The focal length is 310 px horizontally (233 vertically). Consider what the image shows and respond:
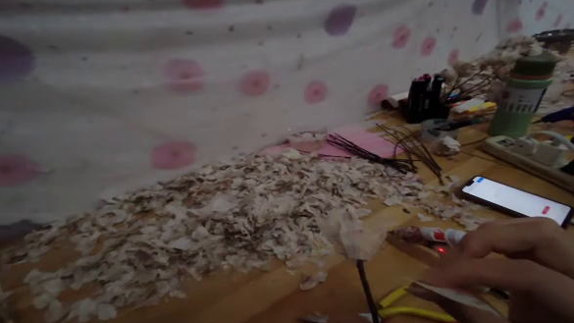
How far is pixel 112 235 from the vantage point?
543 mm

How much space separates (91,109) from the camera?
51.0 cm

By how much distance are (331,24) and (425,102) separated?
344 millimetres

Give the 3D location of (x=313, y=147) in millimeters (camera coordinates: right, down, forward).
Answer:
(64, -44, 716)

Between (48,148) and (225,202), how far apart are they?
30.0cm

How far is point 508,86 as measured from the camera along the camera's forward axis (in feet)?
2.131

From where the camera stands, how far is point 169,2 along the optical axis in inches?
18.72

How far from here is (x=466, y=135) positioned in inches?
29.46

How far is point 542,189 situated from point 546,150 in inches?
3.88

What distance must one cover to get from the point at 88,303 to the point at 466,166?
0.689m

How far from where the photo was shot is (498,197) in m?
0.496

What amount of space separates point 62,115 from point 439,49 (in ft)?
3.391

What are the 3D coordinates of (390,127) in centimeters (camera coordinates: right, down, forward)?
(27.8, -12.3, 81.0)

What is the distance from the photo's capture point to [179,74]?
550 millimetres

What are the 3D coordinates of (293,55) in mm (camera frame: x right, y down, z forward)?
(16, -303, 659)

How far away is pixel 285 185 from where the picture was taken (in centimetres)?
59.9

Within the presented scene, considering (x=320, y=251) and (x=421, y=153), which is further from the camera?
(x=421, y=153)

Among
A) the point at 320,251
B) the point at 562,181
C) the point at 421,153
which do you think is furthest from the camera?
the point at 421,153

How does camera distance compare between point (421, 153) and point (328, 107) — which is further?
point (328, 107)

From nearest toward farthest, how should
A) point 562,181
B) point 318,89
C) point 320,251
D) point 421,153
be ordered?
point 320,251 < point 562,181 < point 421,153 < point 318,89

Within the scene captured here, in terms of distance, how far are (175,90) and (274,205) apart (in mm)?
325

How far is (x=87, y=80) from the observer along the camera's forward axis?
0.484 metres
